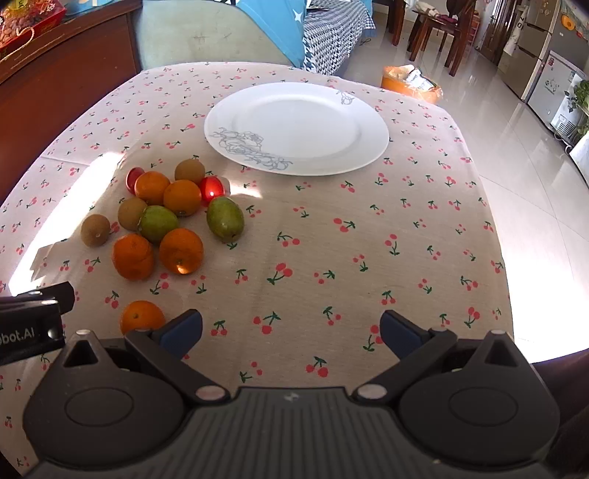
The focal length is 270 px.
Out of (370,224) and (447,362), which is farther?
(370,224)

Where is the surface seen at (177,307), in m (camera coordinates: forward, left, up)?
(0.173, 0.077, -0.041)

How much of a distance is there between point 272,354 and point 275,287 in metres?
0.046

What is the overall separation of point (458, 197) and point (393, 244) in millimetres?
116

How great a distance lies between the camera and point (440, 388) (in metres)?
0.052

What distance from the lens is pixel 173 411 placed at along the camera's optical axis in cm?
4.7

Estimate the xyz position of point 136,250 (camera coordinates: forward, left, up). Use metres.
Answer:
(0.167, 0.105, -0.002)

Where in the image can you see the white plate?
[313, 111]

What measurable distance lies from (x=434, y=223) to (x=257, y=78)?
343mm

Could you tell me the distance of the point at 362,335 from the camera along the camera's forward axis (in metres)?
0.171

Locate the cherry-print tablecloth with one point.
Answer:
(368,228)

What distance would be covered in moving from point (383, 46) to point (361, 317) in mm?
2406

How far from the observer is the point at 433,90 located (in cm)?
62.1

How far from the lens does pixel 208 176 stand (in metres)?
0.241

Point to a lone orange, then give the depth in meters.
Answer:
(142, 317), 0.143 meters

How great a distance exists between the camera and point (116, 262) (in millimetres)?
165

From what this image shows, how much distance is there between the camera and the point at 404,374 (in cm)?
6.2

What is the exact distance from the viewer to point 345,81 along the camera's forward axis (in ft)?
1.252

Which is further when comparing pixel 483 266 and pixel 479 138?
pixel 479 138

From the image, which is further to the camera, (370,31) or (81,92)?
(370,31)
